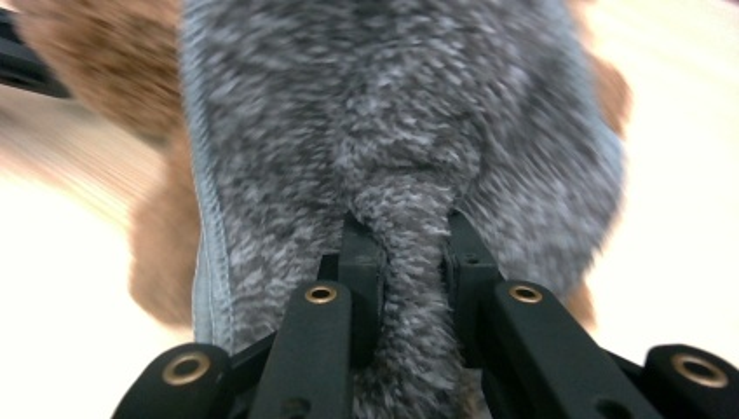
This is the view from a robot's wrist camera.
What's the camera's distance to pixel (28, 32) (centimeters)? 18.0
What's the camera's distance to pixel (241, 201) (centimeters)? 9.3
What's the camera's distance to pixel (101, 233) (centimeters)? 20.2
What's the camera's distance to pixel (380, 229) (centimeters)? 8.6
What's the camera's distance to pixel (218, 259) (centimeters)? 9.4
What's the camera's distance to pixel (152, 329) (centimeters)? 18.3
